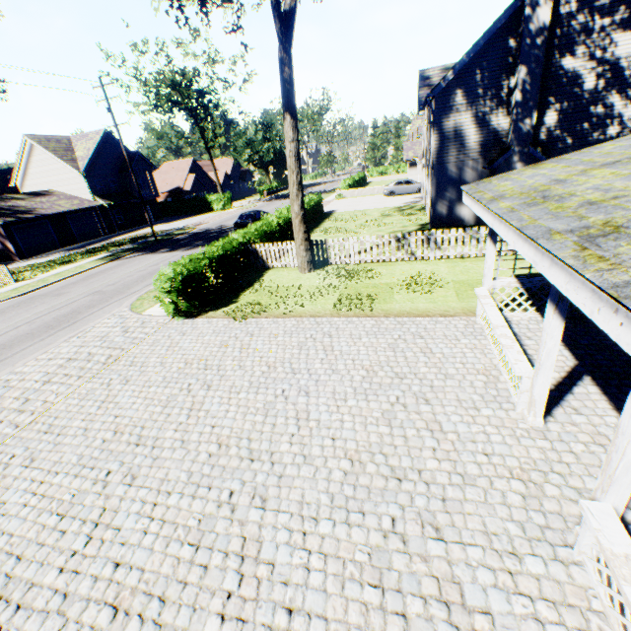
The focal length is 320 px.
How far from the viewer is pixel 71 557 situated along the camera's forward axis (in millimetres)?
4465

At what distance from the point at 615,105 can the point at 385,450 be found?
2021 cm

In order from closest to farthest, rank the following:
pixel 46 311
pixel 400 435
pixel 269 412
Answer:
1. pixel 400 435
2. pixel 269 412
3. pixel 46 311

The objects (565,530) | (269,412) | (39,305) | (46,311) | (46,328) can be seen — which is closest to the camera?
(565,530)

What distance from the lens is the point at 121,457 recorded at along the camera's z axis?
19.7ft

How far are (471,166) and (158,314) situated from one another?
57.7 feet

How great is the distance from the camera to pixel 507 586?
3.55m

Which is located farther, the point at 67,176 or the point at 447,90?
the point at 67,176

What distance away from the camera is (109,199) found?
3719 centimetres

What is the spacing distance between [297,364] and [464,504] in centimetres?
466

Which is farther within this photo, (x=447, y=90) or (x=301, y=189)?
(x=447, y=90)

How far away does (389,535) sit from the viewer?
4168 millimetres

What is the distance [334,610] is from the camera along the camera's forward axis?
11.7ft

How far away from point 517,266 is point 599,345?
5.61 meters

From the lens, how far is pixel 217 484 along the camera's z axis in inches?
205

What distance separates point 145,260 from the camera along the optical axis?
21875mm

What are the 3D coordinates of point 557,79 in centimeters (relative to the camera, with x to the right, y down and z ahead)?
(1150, -1121, 1498)

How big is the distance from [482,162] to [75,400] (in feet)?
67.6

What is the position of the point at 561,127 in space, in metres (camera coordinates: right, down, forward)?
(12.27, -9.37, 15.73)

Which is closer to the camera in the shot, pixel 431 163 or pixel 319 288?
pixel 319 288

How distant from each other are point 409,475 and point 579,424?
3.08 meters

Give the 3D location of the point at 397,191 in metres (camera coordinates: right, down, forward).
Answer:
(8.90, -13.37, 34.09)

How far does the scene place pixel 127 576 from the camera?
4152 millimetres
